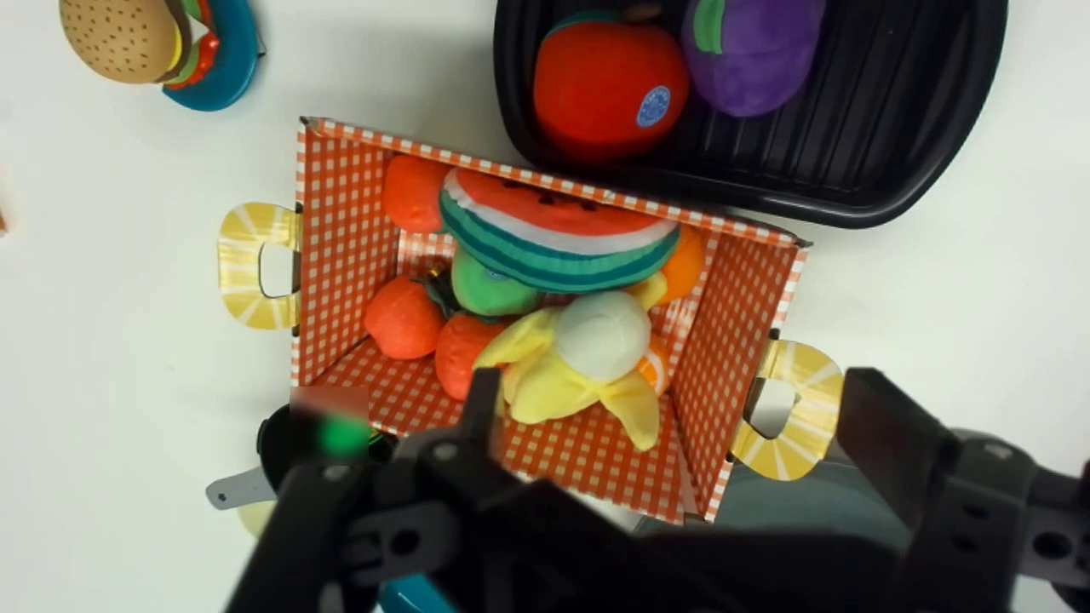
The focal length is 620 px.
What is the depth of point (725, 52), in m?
0.307
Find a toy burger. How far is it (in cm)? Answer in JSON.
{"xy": [123, 37], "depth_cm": 36.3}
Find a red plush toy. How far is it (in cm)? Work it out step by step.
Position in the image: (610, 89)
Edge pixels: (533, 92), (689, 92)
Size in the image = 689 − 533 = 156 px
Physical size ≈ 8.3 cm
Distance = focal length × physical size / size in the image = 620 × 8.3 / 156 = 33.0 cm
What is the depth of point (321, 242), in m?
0.360
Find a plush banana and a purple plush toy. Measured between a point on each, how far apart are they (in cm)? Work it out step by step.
Plush banana: pixel (588, 375), depth ≈ 35.6 cm
Purple plush toy: pixel (754, 55), depth ≈ 30.4 cm
Offset in the image plane ≈ 17.9 cm
Depth offset = 35.6 − 30.4 = 5.2 cm
Distance = √(offset in the image plane² + depth offset²) = √(17.9² + 5.2²) = 18.6 cm
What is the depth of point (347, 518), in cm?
9.9
